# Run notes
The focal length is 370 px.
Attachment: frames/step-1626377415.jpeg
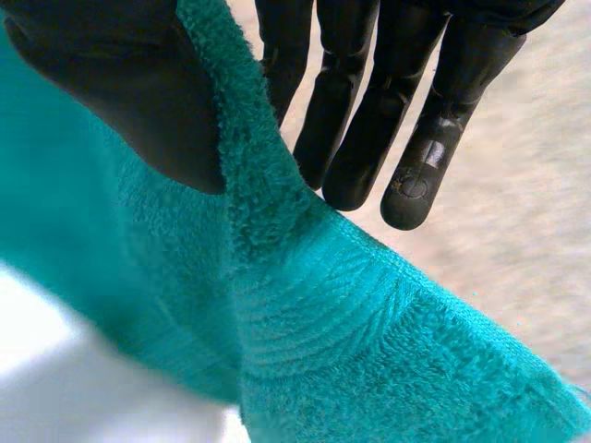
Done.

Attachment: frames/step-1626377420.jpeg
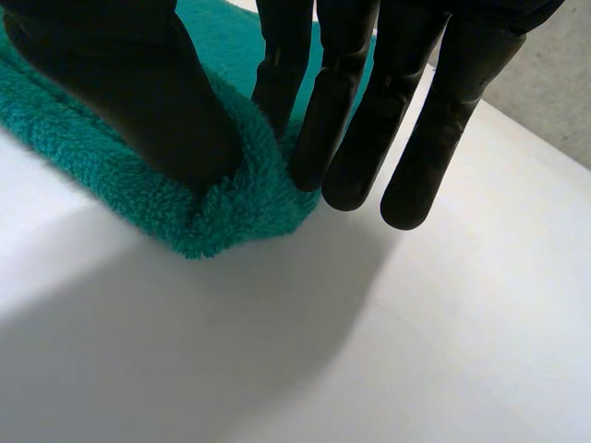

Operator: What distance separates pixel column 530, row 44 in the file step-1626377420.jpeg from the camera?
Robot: roughly 513 millimeters
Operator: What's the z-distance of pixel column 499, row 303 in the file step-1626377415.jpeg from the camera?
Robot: roughly 612 millimeters
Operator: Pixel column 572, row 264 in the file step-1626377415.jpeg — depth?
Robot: roughly 555 millimeters
